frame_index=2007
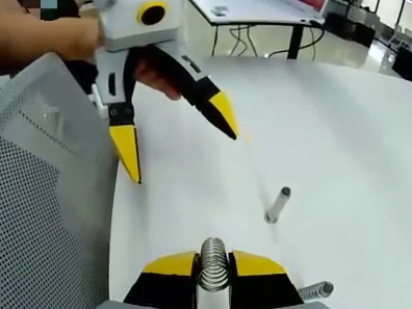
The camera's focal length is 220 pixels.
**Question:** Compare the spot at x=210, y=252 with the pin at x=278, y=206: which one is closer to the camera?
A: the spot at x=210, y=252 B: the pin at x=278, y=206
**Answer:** A: the spot at x=210, y=252

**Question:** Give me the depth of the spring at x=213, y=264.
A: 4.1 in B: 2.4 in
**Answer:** A: 4.1 in

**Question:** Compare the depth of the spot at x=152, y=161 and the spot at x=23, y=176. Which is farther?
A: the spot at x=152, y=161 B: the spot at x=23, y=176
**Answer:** A: the spot at x=152, y=161

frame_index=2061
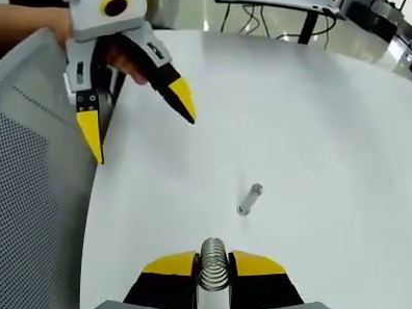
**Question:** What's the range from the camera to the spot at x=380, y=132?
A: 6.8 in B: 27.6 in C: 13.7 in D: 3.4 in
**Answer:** C: 13.7 in

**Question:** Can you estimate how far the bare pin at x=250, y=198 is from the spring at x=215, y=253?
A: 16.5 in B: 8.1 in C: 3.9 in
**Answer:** C: 3.9 in

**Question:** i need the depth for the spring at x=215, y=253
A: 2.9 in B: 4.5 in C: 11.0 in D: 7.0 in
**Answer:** B: 4.5 in

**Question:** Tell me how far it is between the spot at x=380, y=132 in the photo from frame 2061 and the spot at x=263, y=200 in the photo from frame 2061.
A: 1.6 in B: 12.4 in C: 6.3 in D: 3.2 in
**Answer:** B: 12.4 in

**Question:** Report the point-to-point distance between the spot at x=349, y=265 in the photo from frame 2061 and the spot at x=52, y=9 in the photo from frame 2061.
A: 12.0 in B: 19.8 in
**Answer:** B: 19.8 in

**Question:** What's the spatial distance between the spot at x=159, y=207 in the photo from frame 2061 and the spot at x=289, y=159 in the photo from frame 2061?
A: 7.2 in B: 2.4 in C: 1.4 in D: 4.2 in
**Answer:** A: 7.2 in

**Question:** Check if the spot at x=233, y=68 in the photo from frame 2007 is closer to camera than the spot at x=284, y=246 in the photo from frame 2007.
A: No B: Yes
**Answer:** A: No

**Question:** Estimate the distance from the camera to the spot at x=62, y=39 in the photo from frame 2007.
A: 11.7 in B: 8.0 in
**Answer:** B: 8.0 in

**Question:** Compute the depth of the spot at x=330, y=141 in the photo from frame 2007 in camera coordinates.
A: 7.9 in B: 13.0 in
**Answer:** B: 13.0 in

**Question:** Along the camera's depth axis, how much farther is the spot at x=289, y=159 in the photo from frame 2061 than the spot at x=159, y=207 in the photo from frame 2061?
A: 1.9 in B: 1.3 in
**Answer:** A: 1.9 in

